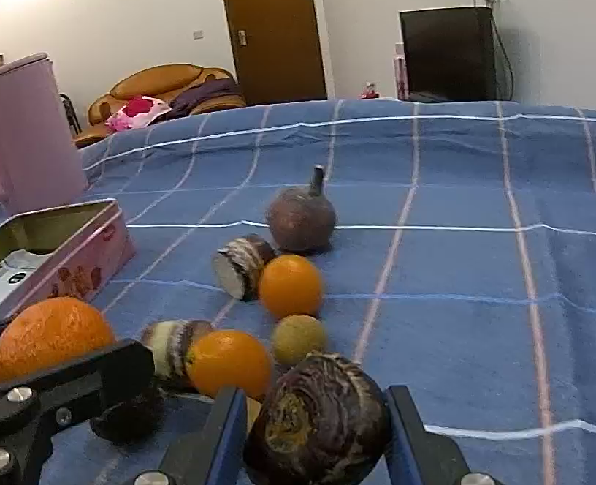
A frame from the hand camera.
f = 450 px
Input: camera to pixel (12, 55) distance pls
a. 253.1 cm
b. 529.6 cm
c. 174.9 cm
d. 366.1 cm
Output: d.
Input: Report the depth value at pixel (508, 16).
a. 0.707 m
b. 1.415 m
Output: b.
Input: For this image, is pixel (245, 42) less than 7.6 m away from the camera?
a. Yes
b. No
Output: a.
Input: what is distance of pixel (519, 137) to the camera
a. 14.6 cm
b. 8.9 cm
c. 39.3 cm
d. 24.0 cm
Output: c.
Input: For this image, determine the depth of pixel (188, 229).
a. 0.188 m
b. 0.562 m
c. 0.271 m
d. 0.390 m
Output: d.
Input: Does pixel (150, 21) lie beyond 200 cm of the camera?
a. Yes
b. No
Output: a.
